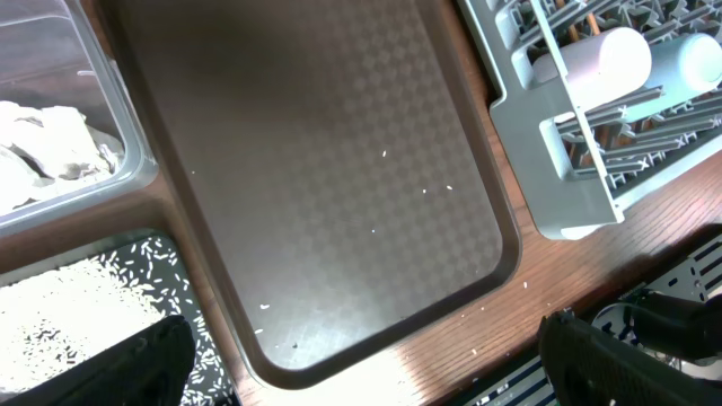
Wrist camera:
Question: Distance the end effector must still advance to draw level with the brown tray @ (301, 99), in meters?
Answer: roughly 0.284 meters

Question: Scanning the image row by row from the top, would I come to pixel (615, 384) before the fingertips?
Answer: no

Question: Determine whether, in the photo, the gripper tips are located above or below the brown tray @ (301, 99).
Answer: below

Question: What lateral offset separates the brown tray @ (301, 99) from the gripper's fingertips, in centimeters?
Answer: left: 5.9 centimeters

